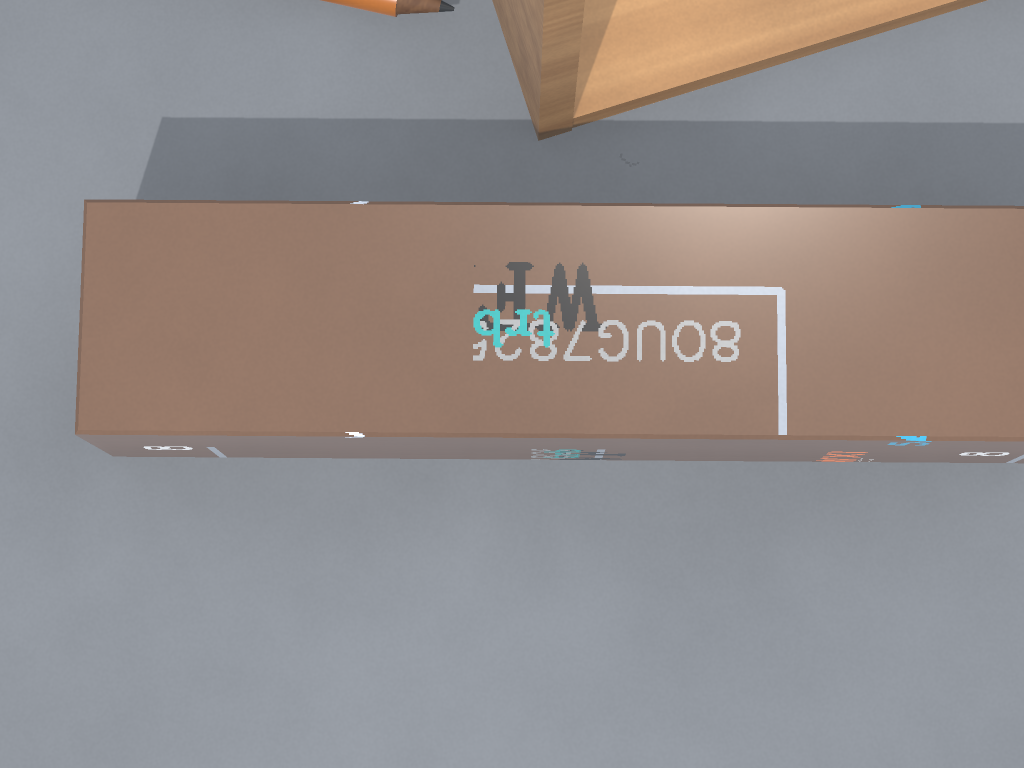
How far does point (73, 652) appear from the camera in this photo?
0.422m

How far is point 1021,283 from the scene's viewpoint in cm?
39.3

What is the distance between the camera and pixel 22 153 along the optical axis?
438mm

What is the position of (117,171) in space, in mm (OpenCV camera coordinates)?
(-86, -46, 438)

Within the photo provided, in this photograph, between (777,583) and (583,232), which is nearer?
(583,232)

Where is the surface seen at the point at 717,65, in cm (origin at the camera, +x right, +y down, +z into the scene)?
(4.4, -6.9, 43.3)

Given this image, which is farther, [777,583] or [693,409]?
[777,583]

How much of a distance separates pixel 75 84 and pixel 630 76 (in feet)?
0.399

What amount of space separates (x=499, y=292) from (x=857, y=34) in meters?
0.106

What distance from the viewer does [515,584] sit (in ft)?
1.391

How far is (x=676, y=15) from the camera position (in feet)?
1.426

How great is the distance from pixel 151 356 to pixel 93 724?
0.274 ft

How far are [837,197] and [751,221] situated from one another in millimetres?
48

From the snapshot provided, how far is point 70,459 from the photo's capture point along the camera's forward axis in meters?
0.428

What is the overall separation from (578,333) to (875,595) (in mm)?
90

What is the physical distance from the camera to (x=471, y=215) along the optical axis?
0.395 m

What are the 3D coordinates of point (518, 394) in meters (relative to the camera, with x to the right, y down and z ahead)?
(0.001, 0.002, 0.390)

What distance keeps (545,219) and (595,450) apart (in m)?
0.049

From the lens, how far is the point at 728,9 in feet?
1.426

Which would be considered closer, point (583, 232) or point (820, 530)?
point (583, 232)

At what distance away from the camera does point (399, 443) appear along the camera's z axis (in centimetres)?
40.0
